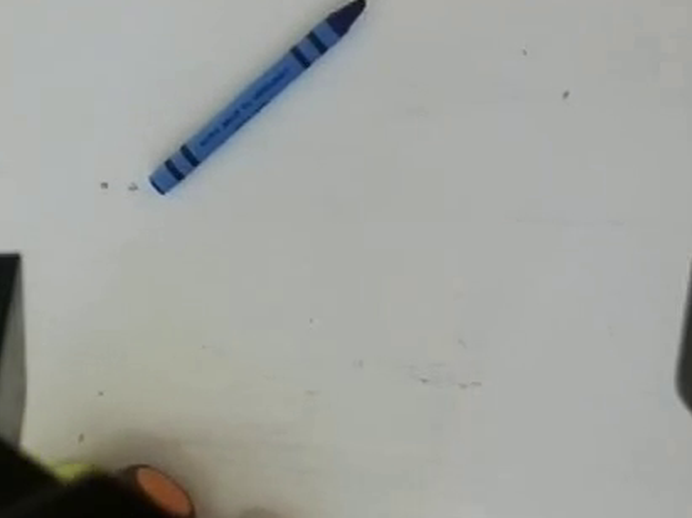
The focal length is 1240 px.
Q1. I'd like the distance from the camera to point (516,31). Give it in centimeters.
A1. about 38.3 centimeters

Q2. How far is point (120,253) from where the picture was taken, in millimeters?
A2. about 391 millimeters

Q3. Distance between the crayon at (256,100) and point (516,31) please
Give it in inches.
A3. about 3.2 inches

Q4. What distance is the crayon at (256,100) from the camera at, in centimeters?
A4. about 37.9 centimeters

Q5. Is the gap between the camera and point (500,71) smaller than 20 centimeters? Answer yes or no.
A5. no

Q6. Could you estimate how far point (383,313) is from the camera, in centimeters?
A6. about 39.5 centimeters

